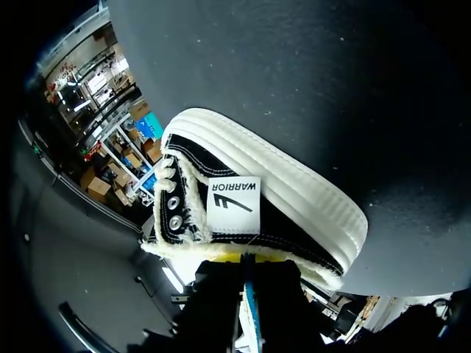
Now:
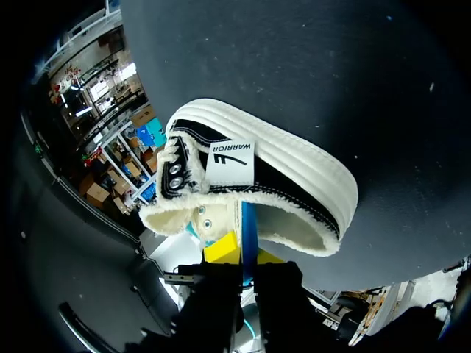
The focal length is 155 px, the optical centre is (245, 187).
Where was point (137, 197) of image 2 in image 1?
[139, 188]
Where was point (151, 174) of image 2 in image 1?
[152, 164]
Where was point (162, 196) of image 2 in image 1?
[162, 239]
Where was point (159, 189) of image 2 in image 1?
[158, 228]
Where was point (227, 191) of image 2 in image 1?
[232, 243]
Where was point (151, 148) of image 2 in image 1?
[151, 138]
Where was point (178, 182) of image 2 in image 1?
[178, 222]
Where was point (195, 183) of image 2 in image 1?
[196, 228]
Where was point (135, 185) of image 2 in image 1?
[136, 176]
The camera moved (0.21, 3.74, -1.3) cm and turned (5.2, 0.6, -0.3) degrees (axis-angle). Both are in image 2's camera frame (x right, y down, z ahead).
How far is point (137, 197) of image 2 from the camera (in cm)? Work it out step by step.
Same point in image 1: (139, 188)
Lens distortion: too large to triangulate
Depth by eye ≈ 254.8 cm
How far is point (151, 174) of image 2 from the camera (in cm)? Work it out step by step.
Same point in image 1: (152, 164)
Lens distortion: too large to triangulate
Depth by eye ≈ 258.7 cm
